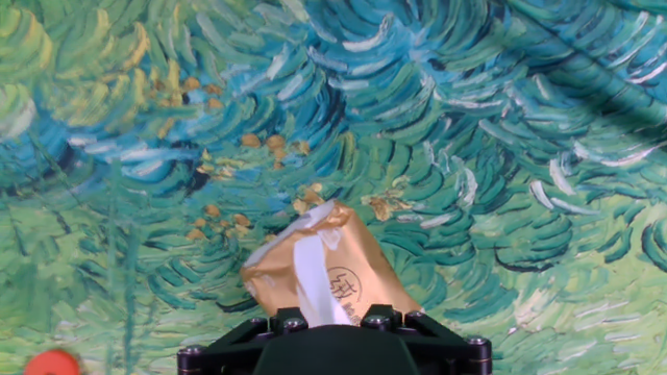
(1) Pick the farther one: the spot at 312,273 or the point at 367,174.
Solution: The point at 367,174
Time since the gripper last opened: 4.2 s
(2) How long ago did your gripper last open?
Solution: My gripper last opened 4.2 s ago.
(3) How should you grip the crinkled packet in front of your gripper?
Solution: Gently, without squeezing hard
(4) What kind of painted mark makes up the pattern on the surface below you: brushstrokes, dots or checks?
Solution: Brushstrokes
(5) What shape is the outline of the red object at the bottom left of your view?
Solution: Round
